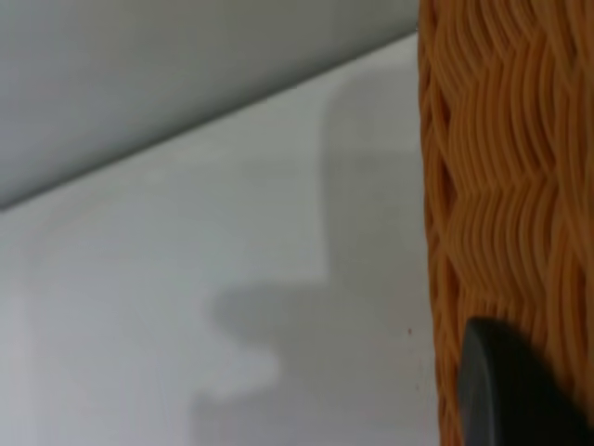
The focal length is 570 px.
Input: Checking: how far is point (540, 376) from my camera right now?
1) 50 millimetres 2) 101 millimetres
Output: 2) 101 millimetres
Input: Give me the range from the camera to point (179, 410).
1) 513 millimetres 2) 316 millimetres
Output: 2) 316 millimetres
Input: What distance separates point (309, 235) from the camera?
1) 1575 millimetres 2) 3409 millimetres 3) 728 millimetres 4) 336 millimetres
Output: 4) 336 millimetres
Input: How far does the camera sit from point (143, 388)?
1) 319 millimetres 2) 609 millimetres
Output: 1) 319 millimetres
Input: How far from the camera would you say point (342, 146) is?
1) 349 millimetres 2) 187 millimetres
Output: 1) 349 millimetres
Input: What's the spatial distance between point (540, 376) and point (143, 388)?
1) 558 millimetres 2) 262 millimetres
Output: 2) 262 millimetres
Input: What's the distance to point (54, 208) from the camera position?
1) 345 millimetres 2) 807 millimetres 3) 527 millimetres 4) 1234 millimetres
Output: 1) 345 millimetres
Input: Give me the depth of point (151, 186).
1) 225 millimetres 2) 346 millimetres 3) 95 millimetres 4) 146 millimetres
Output: 2) 346 millimetres
